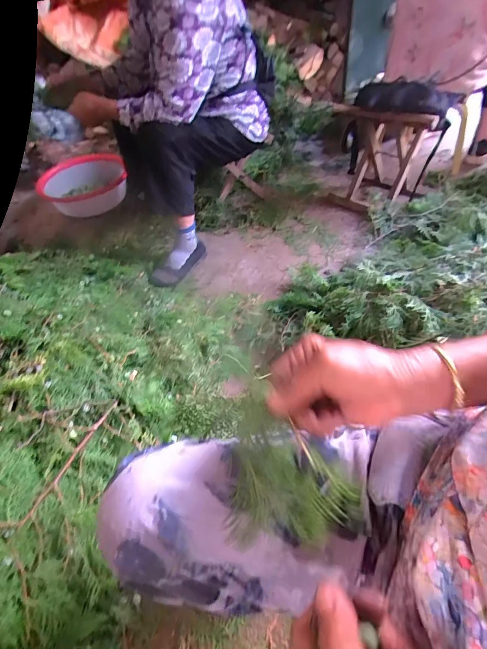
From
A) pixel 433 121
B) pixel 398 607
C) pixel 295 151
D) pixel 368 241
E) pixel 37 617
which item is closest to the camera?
pixel 398 607

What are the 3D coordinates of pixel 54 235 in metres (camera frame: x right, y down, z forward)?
(-0.704, -0.332, 1.264)

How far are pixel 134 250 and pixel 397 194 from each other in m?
0.940

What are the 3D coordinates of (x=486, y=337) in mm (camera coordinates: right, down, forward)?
(208, 11, 291)

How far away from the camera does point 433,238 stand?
3.301 feet

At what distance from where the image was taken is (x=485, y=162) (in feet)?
4.176

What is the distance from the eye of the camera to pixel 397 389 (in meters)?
0.255

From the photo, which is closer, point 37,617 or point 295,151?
point 37,617

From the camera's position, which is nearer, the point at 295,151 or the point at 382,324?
the point at 382,324

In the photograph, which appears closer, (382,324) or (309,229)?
(382,324)

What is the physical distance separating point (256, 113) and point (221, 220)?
36.5 centimetres

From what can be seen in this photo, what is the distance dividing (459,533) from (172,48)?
37.70 inches

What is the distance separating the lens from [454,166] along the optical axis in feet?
4.375

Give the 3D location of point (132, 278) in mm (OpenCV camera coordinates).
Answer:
(-313, -130, 957)

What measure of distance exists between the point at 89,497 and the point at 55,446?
0.106m

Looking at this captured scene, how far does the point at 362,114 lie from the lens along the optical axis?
3.270 ft

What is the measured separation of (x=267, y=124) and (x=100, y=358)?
2.784 ft

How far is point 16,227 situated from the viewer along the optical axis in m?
1.292

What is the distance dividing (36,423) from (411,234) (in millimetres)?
1097

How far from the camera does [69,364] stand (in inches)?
25.84

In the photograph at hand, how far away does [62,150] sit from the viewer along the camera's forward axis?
1.398 m

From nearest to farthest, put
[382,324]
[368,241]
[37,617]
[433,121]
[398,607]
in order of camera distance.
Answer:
1. [398,607]
2. [37,617]
3. [382,324]
4. [433,121]
5. [368,241]

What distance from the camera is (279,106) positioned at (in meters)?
1.416
